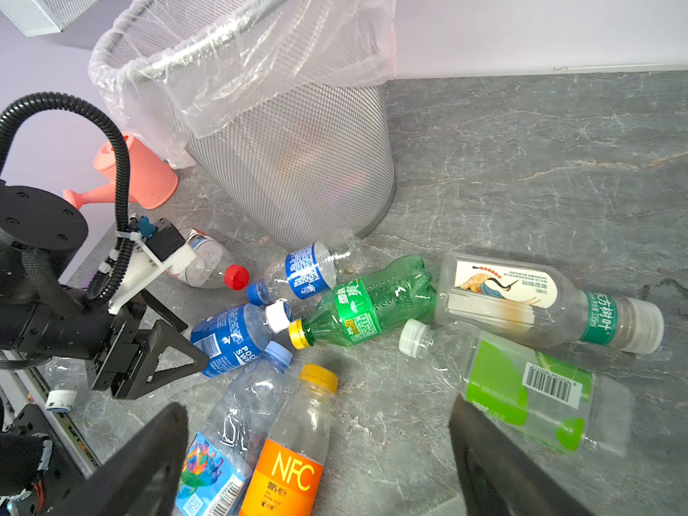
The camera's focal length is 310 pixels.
measured depth of the orange NFC bottle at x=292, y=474 ... 256 mm
hand-cam up/down offset from the tool axis to the orange NFC bottle ... down: 188 mm
hand move to the bin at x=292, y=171 ... left: 22 mm, up: 12 mm, forward: 241 mm
the orange NFC bottle horizontal side vs hand ... left
